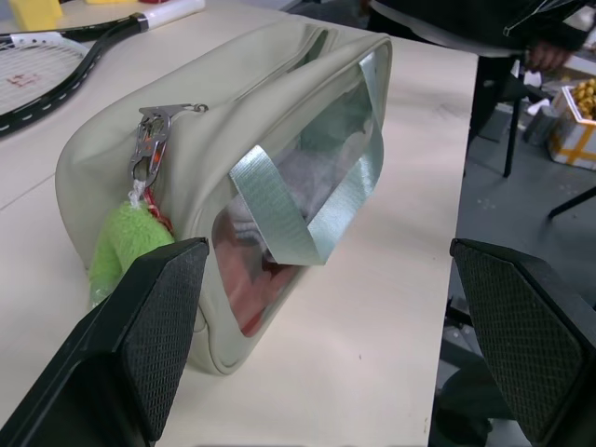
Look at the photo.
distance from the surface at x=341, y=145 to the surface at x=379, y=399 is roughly 7 inches
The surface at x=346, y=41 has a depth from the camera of 10 inches.
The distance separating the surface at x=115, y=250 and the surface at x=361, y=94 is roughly 8 inches.
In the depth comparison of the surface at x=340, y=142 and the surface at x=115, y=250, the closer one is the surface at x=115, y=250.
